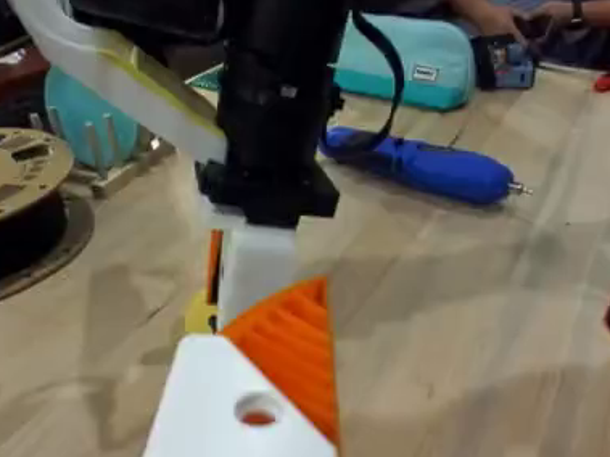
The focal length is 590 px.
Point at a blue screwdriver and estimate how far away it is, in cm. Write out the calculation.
Location: (453, 172)
Opposite edges: (420, 190), (432, 145)
Span in pixels = √((432 - 420)² + (190 - 145)²) = 47 px
True span ≈ 4.5 cm
Distance from the camera = focal length · true span / span in pixels = 590 · 4.5 / 47 = 56.5 cm
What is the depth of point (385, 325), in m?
0.429
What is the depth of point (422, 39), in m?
0.750
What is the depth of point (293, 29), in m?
0.250
